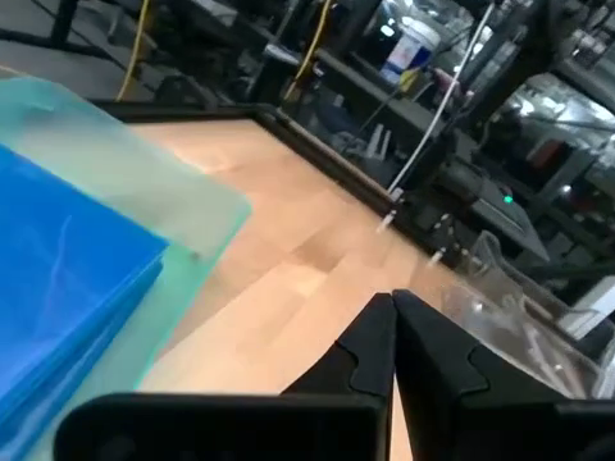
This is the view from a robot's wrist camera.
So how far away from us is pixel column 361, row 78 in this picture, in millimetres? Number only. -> 1103
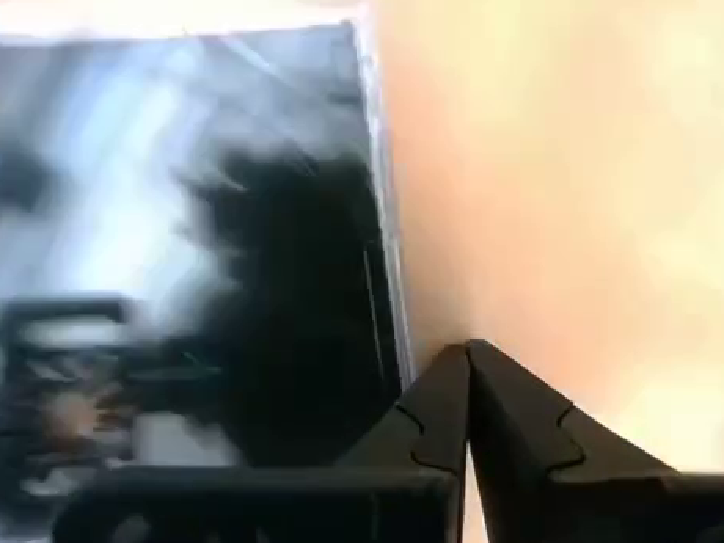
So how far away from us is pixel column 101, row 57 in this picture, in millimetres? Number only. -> 97
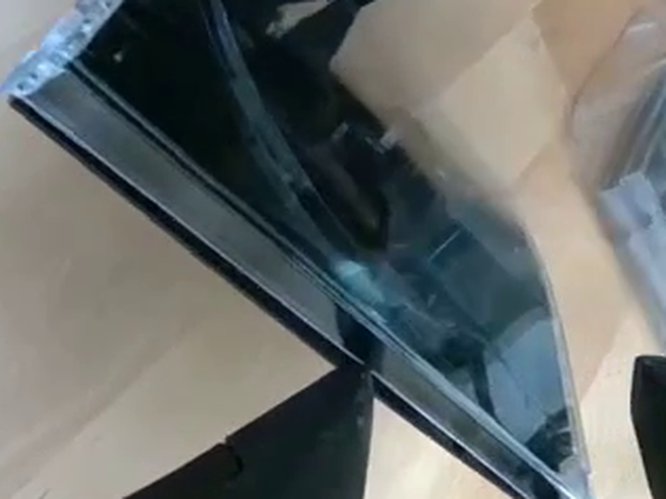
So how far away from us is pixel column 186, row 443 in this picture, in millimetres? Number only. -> 170
